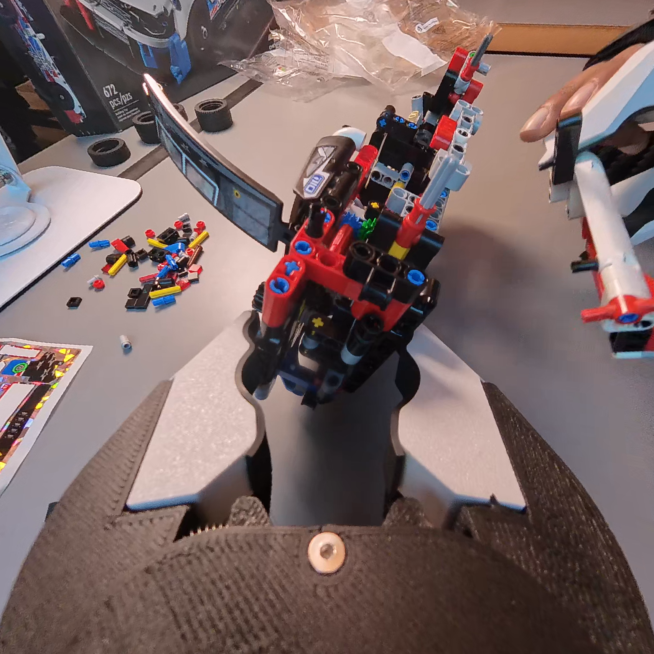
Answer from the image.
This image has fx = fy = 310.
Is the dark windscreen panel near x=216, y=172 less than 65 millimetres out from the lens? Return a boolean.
False
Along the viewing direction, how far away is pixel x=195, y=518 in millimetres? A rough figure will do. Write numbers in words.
Sixty millimetres
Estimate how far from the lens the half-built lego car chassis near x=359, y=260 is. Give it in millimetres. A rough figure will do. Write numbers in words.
Eighty-four millimetres
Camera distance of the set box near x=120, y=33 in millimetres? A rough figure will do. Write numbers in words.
Three hundred ninety-three millimetres
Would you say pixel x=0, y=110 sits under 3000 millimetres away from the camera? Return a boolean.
True
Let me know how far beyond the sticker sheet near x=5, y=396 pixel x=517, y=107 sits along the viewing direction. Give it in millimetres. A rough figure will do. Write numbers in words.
Two hundred seven millimetres
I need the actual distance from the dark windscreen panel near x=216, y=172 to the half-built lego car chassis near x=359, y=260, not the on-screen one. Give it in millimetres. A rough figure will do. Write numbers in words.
Sixty-six millimetres
